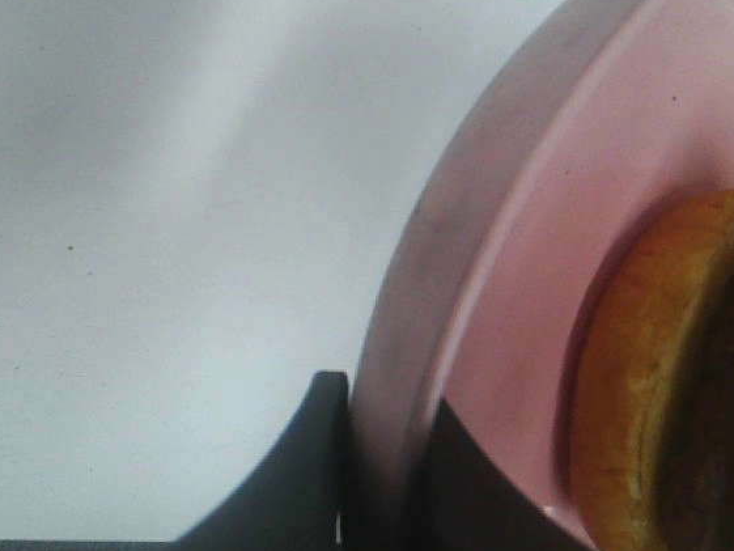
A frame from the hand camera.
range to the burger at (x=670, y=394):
13.8 cm
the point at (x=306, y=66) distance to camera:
26.4 cm
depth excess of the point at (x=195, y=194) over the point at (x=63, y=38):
4.3 cm
